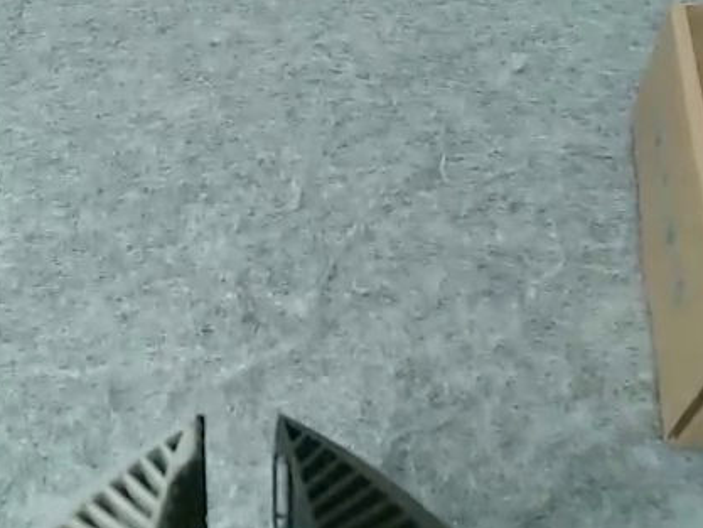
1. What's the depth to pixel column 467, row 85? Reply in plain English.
The camera is separated from pixel column 467, row 85 by 380 mm.
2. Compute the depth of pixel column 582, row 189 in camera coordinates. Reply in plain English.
Seen from the camera, pixel column 582, row 189 lies at a depth of 327 mm.
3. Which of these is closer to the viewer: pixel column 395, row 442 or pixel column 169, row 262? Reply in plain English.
Of pixel column 395, row 442 and pixel column 169, row 262, the lower depth value goes to pixel column 395, row 442.
